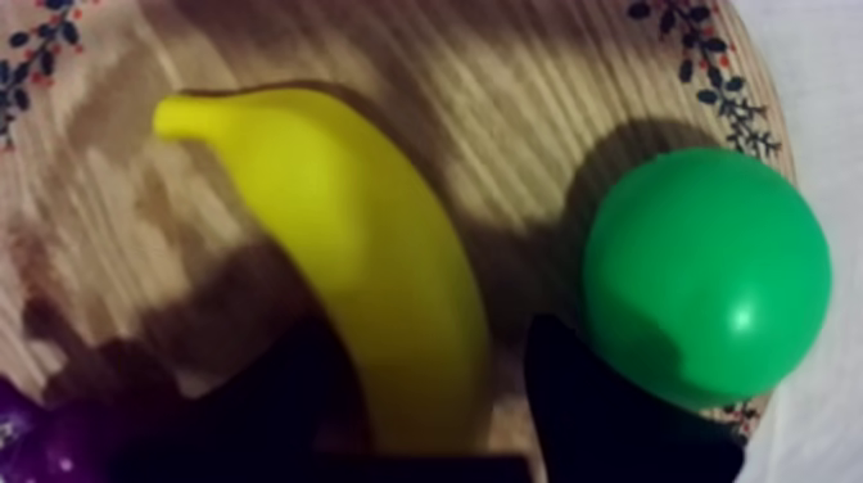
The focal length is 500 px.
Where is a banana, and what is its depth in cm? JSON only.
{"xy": [348, 245], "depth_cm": 9.6}
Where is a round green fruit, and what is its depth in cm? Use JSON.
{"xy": [706, 276], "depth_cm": 8.8}
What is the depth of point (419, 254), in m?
0.101
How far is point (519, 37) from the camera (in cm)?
12.1
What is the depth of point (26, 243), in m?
0.110
